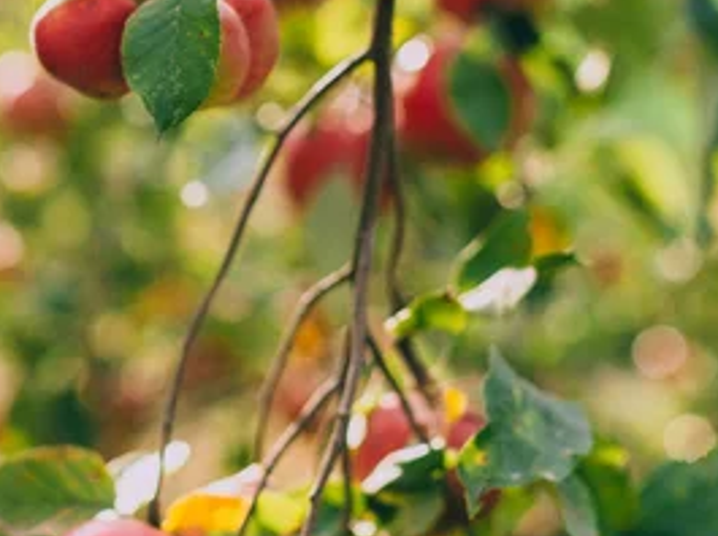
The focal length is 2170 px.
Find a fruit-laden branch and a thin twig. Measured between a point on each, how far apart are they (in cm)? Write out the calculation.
Fruit-laden branch: at (345, 372), depth: about 79.4 cm
Thin twig: at (231, 258), depth: about 79.4 cm
Difference in the image plane: about 5.9 cm
Depth difference = 79.4 - 79.4 = 0.0 cm
Distance = sqrt(difference in the image plane^2 + depth difference^2) = sqrt(5.9^2 + 0.0^2) = 5.9 cm
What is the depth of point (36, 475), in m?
0.825
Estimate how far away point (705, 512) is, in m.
0.883
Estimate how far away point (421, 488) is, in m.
0.819
